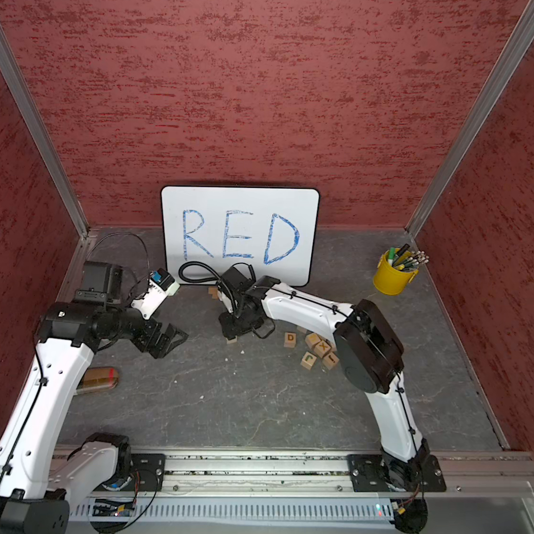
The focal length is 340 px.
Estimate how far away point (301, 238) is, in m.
0.94
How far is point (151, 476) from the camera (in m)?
0.74
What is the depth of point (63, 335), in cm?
47.3
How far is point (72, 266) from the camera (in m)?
1.19
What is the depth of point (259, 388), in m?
0.88
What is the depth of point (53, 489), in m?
0.46
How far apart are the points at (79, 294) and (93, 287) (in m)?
0.03
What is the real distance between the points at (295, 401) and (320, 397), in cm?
6.4
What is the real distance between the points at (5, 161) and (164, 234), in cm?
41.9
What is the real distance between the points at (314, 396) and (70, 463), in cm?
56.2
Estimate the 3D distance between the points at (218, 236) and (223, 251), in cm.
4.6
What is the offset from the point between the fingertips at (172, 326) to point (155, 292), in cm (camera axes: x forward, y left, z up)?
-8.7, 1.6, 8.0
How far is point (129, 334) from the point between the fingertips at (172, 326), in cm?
13.2
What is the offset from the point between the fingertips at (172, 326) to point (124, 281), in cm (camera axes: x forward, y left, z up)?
-11.8, 6.3, 10.2
